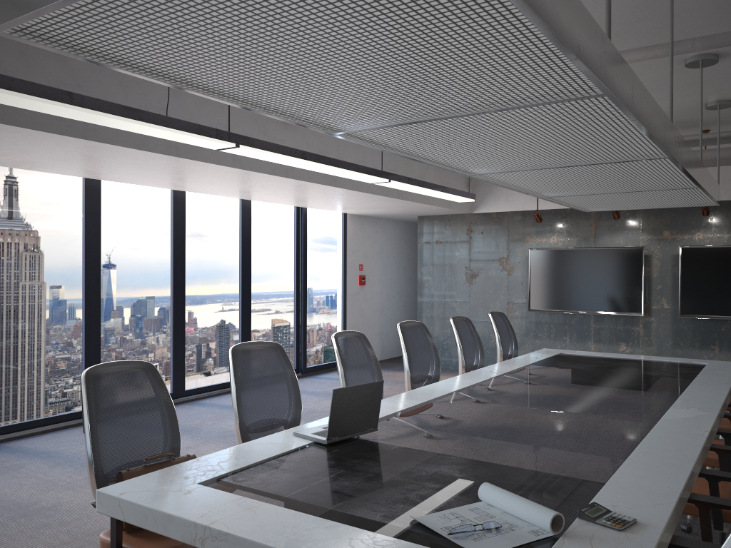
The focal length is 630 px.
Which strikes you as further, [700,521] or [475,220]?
[475,220]

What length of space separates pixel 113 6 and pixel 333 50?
0.66 m

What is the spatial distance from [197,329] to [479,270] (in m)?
4.55

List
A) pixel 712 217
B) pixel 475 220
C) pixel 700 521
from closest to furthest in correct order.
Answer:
pixel 700 521, pixel 712 217, pixel 475 220

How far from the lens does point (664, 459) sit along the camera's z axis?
2.89 metres

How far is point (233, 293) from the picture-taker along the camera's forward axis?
27.8ft

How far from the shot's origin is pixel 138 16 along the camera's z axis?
1.77 meters

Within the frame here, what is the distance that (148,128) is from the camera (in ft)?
12.3

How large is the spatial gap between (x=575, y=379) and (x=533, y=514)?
3145 millimetres

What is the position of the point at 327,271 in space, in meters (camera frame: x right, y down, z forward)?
(-0.61, -0.04, 10.10)

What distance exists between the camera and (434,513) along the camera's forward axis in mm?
2235

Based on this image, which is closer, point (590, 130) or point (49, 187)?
point (590, 130)

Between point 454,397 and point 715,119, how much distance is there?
5.20 metres

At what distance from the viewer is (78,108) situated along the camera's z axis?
3356mm

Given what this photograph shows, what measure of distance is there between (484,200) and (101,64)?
8.42 metres

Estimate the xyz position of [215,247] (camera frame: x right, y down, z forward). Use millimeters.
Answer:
(-1944, -337, 8188)

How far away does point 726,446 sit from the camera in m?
3.50

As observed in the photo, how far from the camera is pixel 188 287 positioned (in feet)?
25.7

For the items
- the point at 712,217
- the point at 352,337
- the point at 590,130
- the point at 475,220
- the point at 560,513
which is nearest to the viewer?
the point at 560,513

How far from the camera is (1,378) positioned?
5.96 meters

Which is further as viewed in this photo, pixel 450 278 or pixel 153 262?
pixel 450 278

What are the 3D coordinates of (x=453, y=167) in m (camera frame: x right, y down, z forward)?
(0.60, -0.73, 4.32)

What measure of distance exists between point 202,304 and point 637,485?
20.8 ft
